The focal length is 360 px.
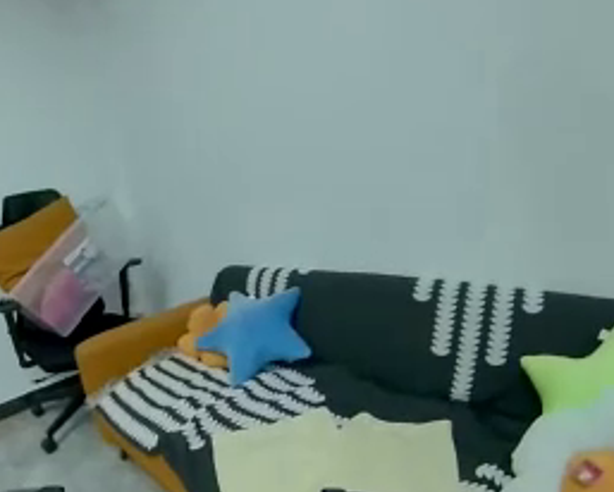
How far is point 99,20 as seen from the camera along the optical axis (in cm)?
158.5

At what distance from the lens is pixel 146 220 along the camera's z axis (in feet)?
5.46

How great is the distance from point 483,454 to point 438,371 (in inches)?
10.09

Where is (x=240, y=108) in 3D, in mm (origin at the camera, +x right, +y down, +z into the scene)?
(-204, -467, 1214)

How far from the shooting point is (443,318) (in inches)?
35.50

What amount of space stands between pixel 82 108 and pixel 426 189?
1681mm

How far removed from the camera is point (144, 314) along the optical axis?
1.77 meters

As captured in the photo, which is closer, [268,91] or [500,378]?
[500,378]

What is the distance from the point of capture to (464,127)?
2.825ft

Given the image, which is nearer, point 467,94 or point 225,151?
point 467,94

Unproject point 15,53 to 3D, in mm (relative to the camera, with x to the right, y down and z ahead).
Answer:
(-1338, -1064, 1373)

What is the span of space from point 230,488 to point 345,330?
0.55 m

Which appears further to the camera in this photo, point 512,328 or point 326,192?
point 326,192

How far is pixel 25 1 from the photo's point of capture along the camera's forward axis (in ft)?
4.59

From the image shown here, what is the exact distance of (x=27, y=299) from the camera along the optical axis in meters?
1.04

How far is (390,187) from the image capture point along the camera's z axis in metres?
0.99

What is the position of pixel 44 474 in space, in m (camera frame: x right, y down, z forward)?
(-0.979, 0.884, 0.966)

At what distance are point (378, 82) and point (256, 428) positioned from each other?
89.4 cm

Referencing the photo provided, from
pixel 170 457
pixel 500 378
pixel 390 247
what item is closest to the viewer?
pixel 170 457

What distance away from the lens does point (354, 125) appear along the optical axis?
1.01 m

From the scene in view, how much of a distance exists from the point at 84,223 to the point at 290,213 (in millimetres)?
849

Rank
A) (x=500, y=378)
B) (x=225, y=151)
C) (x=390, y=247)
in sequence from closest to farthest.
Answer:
(x=500, y=378) < (x=390, y=247) < (x=225, y=151)

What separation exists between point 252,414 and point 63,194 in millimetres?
1486
